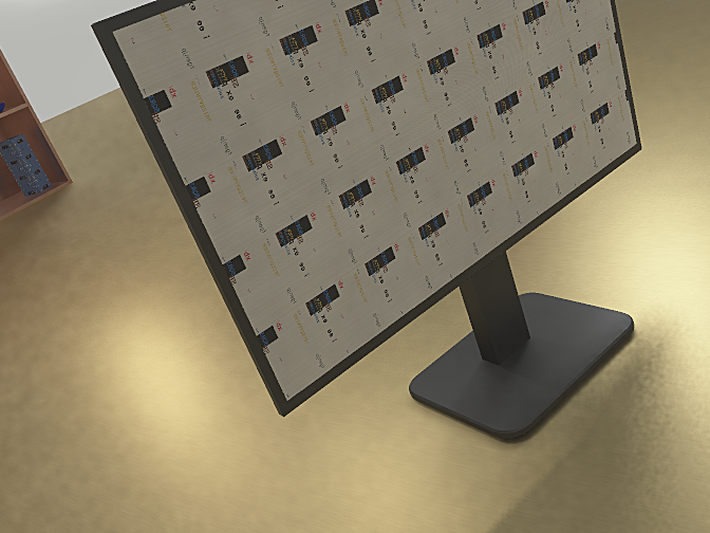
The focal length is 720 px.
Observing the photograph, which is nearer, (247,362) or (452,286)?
(452,286)

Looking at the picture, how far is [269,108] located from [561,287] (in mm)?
489

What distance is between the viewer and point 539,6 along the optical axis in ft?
2.371

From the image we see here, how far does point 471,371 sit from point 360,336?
0.191m

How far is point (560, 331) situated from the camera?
2.617 ft

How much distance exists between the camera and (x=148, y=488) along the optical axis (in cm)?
82.6

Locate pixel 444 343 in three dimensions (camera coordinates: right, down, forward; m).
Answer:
(0.109, 0.094, 0.878)

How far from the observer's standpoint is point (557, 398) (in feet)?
2.310

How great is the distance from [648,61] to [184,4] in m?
1.387

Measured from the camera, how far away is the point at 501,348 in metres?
0.781

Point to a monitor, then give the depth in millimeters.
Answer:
[386, 178], 643 millimeters

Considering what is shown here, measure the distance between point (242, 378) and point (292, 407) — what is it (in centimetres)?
36.8

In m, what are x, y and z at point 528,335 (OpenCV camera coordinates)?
(0.196, 0.078, 0.804)

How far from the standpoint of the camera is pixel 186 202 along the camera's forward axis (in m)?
0.540

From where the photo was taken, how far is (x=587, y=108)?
79.0 centimetres

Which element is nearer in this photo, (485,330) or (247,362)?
(485,330)

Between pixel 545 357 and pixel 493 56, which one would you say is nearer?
pixel 493 56

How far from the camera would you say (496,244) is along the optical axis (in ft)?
2.419
